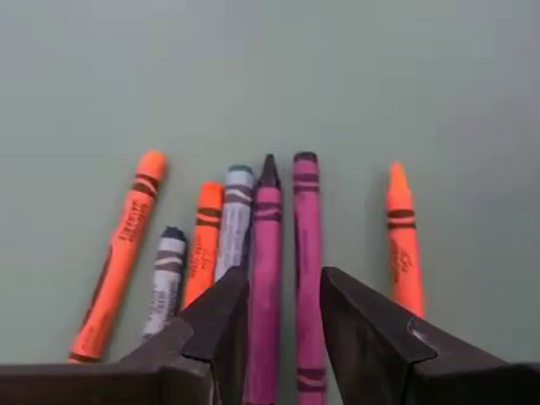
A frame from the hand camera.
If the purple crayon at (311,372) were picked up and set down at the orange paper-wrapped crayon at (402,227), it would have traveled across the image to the right.
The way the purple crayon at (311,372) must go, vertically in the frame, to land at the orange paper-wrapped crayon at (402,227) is up.
